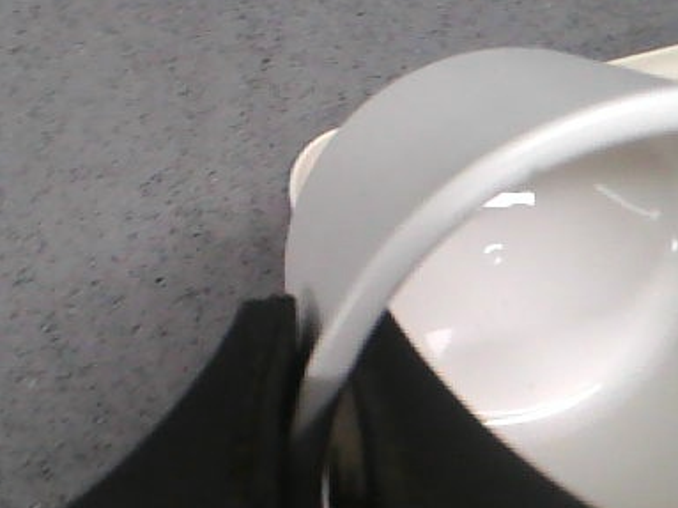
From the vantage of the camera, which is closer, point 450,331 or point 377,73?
point 450,331

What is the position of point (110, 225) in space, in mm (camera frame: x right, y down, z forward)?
(-115, -14, 434)

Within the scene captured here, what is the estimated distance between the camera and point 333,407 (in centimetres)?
10.5

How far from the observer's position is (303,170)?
44.1 cm

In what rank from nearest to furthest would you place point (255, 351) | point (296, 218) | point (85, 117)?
point (255, 351) < point (296, 218) < point (85, 117)

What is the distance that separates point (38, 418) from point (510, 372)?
27.2cm

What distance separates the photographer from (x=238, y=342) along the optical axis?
0.349 feet

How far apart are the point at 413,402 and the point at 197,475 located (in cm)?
2.5

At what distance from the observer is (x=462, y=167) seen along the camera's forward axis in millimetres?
95

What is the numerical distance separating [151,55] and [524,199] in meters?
0.34

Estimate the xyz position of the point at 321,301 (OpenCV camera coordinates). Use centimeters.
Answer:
(-0.2, 0.6, 11.2)

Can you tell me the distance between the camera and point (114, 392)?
15.97 inches

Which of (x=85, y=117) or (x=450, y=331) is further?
(x=85, y=117)

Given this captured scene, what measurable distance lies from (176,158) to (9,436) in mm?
154

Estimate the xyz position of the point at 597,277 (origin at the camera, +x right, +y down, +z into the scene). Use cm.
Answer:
(5.5, 0.5, 18.8)

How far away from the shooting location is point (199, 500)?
0.07 m

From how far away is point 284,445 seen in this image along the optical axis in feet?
0.32

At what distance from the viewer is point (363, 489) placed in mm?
90

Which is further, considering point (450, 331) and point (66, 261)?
point (66, 261)

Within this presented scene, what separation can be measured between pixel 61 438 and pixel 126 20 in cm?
22.8

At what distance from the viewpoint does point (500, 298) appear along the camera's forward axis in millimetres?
191

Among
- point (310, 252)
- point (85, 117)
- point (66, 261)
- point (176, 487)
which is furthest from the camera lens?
point (85, 117)

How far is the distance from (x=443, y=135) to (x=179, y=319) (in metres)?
0.32
